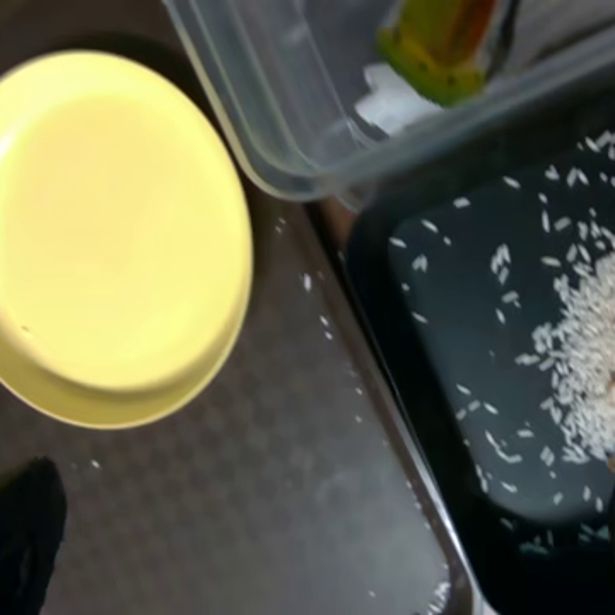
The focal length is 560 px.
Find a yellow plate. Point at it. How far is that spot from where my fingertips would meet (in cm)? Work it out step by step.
Where the fingertips would meet: at (328, 508), depth ≈ 9.5 cm
Yellow plate: at (93, 229), depth ≈ 29.1 cm
Forward = object depth - fingertip depth = 29.1 - 9.5 = 19.6 cm
Right of the fingertips ≈ -12.4 cm
Down from the fingertips ≈ -7.5 cm
Total distance = √(forward² + right² + down²) = √(19.6² + (-12.4)² + (-7.5)²) = 24.4 cm
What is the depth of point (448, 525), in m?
0.252
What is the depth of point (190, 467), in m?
0.297
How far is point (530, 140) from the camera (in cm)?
22.8
